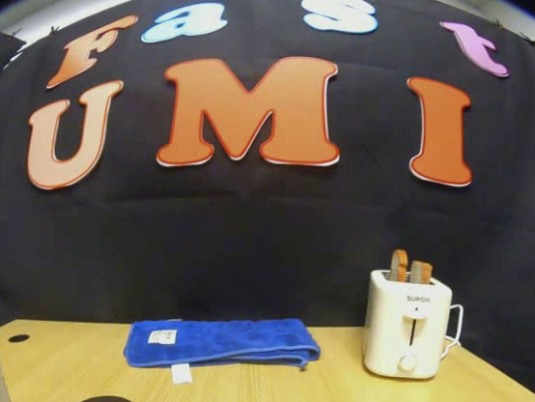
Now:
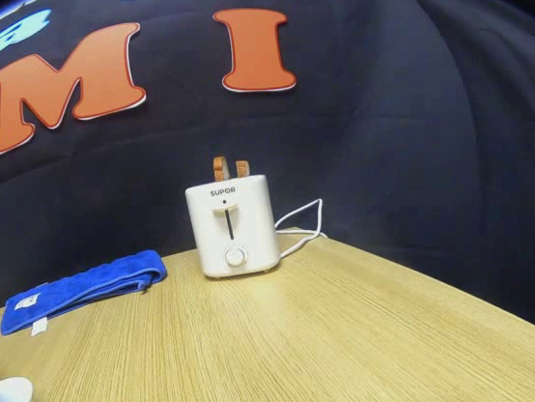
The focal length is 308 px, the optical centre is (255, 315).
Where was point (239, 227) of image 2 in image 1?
[421, 336]
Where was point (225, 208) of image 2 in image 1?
[416, 316]
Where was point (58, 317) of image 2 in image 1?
[203, 368]
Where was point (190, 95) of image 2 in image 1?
[379, 169]
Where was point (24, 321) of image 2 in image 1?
[161, 360]
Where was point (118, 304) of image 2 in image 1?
[276, 376]
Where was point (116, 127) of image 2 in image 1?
[300, 180]
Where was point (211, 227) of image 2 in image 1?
[396, 330]
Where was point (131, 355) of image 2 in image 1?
out of view
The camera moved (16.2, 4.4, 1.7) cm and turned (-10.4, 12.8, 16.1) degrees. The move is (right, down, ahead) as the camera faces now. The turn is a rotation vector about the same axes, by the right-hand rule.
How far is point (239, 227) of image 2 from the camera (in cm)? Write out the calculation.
In image 1: (421, 336)
Lens distortion: too large to triangulate
Depth ≈ 43.7 cm
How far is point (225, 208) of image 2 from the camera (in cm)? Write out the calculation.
In image 1: (416, 316)
Lens distortion: too large to triangulate
Depth ≈ 41.0 cm
